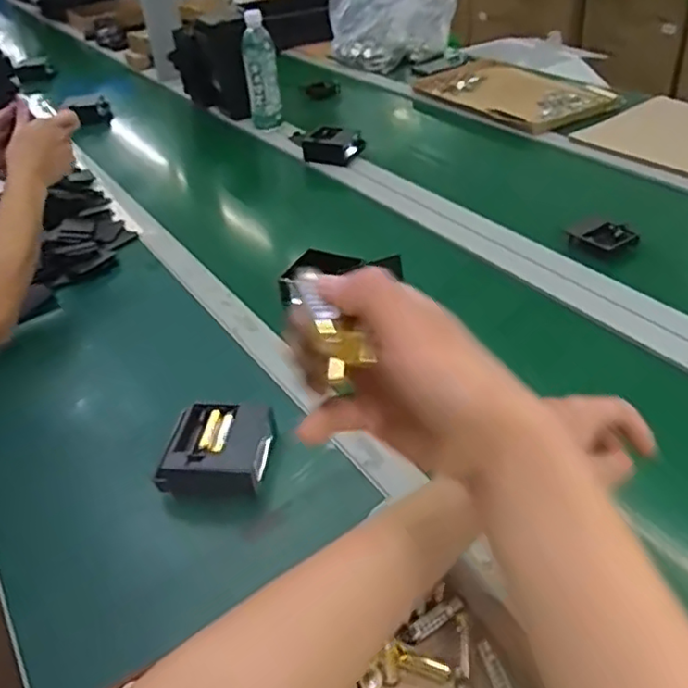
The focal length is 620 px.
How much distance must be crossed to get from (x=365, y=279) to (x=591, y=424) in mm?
243

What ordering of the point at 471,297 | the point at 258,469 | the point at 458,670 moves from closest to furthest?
the point at 458,670 < the point at 258,469 < the point at 471,297

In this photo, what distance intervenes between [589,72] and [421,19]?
27.87 inches

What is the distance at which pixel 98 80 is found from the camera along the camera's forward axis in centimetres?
175.2

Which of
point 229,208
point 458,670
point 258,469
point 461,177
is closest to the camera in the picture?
point 458,670

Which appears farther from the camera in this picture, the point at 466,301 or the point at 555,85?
the point at 555,85

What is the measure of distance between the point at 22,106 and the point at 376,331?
85.3cm

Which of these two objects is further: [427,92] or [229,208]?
[229,208]

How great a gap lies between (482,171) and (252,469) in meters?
1.157

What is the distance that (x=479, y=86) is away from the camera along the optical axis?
1440mm

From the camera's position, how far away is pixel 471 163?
1507mm

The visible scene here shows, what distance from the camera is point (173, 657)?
341 millimetres

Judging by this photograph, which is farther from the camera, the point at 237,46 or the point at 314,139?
the point at 237,46

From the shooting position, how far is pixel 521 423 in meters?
0.277

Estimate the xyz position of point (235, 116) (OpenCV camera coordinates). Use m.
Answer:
(-0.249, -0.525, 1.417)

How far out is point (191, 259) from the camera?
919mm

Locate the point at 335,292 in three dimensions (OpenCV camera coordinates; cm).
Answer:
(-0.4, -2.4, 28.6)

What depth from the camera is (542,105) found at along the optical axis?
1331mm

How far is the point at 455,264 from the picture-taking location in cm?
105.8

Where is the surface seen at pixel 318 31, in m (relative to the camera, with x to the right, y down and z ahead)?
(-0.081, -0.989, 1.928)

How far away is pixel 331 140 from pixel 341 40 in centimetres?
77.0

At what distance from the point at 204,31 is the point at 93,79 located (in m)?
0.662

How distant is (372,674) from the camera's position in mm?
386
